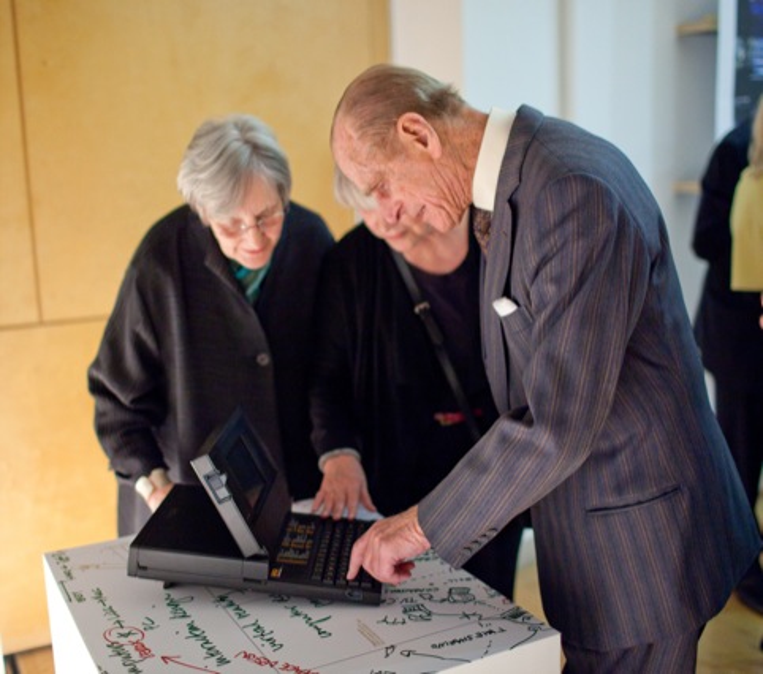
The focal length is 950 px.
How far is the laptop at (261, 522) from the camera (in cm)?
143.3
